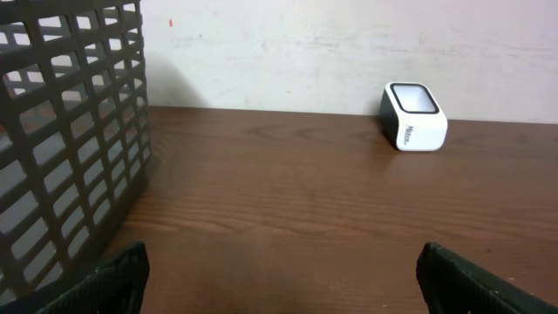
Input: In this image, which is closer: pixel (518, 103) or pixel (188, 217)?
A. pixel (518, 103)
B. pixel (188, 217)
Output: B.
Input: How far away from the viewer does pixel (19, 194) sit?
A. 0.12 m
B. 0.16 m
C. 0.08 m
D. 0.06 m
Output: B.
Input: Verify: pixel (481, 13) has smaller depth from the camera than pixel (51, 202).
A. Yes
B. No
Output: B.
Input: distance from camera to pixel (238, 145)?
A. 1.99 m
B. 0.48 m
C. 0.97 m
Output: B.
